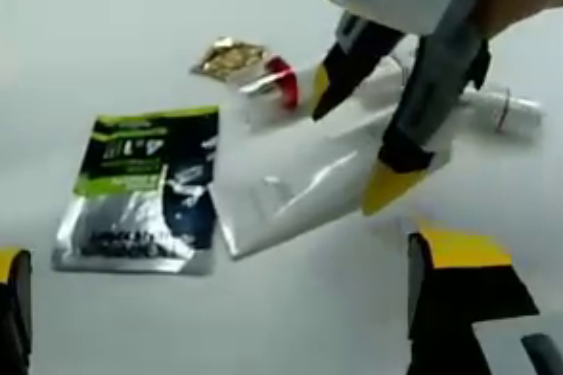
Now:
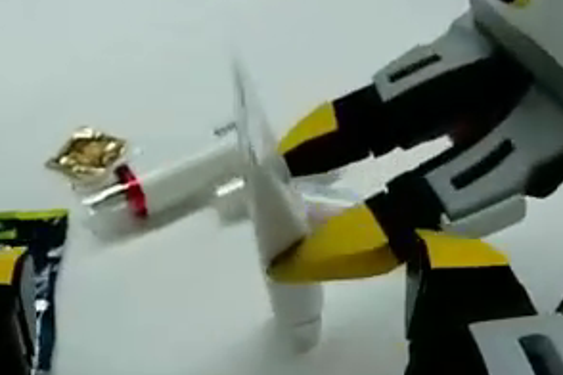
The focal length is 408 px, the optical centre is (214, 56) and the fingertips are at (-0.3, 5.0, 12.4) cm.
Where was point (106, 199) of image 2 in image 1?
[261, 88]
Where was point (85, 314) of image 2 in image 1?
[241, 196]
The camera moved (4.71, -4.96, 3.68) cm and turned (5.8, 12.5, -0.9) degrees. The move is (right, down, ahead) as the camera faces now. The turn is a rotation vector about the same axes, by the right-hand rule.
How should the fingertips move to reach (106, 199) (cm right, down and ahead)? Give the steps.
Match in image 1: (261, 88)
Lens distortion: too large to triangulate
Estimated depth ~ 28.7 cm
Right of the camera ~ -8.1 cm
Down from the camera ~ 10.9 cm
From the fingertips = (right, down, depth) - fingertips = (-8.1, 10.9, 28.7) - (-0.3, 5.0, 12.4) = (-7.8, 5.9, 16.3) cm
Between the fingers? no
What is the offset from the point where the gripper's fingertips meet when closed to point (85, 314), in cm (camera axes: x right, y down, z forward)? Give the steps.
Match in image 1: (241, 196)
Lens distortion: too large to triangulate
Estimated depth ~ 22.9 cm
Right of the camera ~ -8.9 cm
Down from the camera ~ 17.8 cm
From the fingertips = (right, down, depth) - fingertips = (-8.9, 17.8, 22.9) - (-0.3, 5.0, 12.4) = (-8.6, 12.8, 10.5) cm
Between the fingers? no
